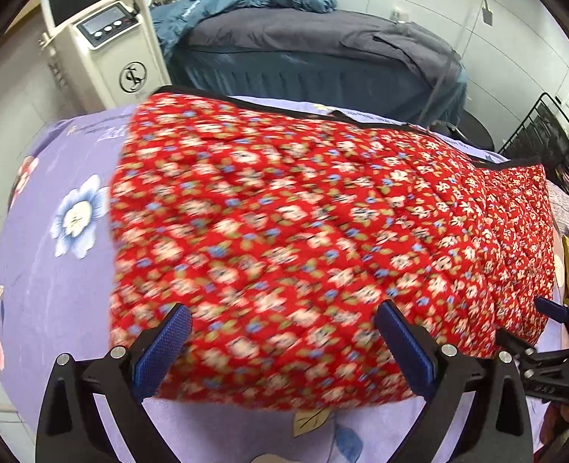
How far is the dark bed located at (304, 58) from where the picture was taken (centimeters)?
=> 54.3 centimeters.
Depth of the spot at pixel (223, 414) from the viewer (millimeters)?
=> 147 millimeters.
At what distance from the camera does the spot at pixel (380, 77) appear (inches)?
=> 19.1 inches.
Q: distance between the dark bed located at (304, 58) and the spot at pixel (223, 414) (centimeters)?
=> 78.5 centimeters.
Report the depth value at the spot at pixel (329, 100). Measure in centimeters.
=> 64.9 centimeters.
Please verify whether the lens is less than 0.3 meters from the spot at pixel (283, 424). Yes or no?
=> Yes.
